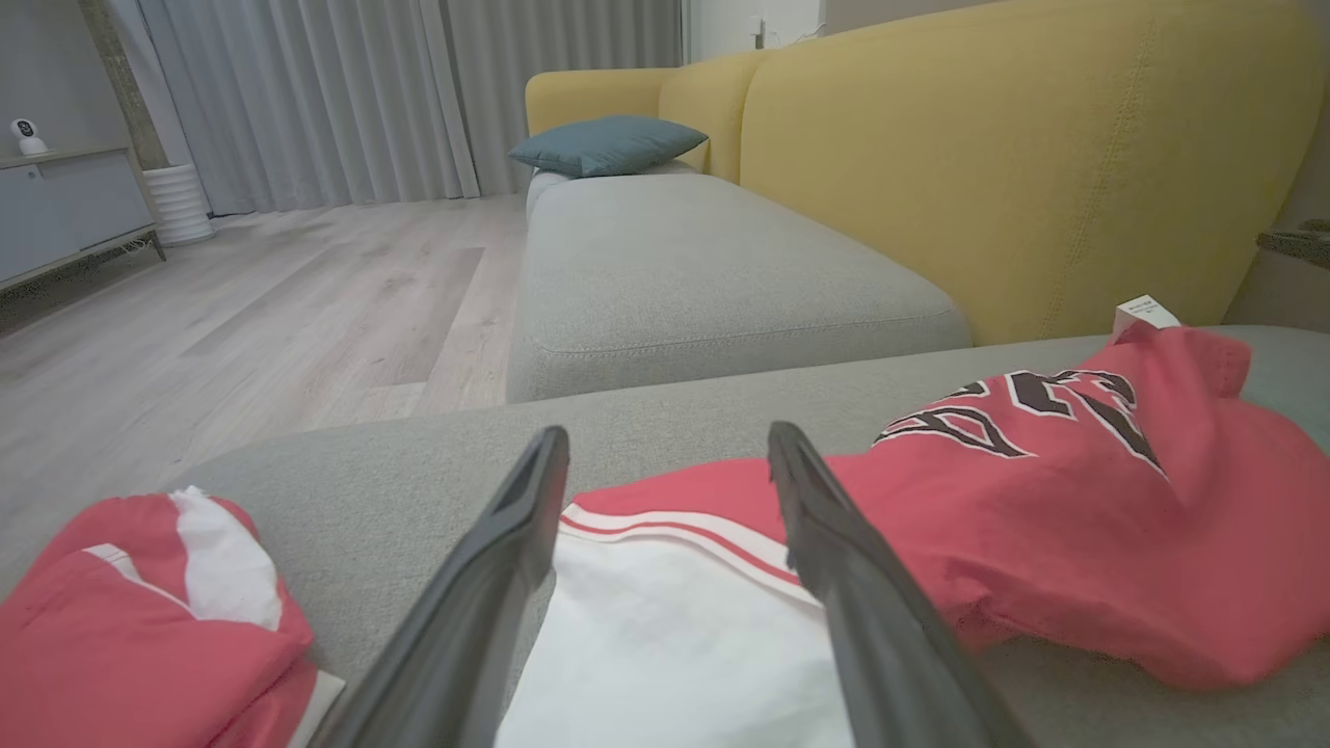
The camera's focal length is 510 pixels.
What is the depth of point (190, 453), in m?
0.942
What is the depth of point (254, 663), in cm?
16.2
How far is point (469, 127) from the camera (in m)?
3.183
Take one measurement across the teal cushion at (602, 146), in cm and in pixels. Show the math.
Real span ≈ 66.4 cm
Edges: (509, 153), (708, 139)
Span in pixels = sqrt((708 - 509)^2 + (153 - 139)^2) = 199 px
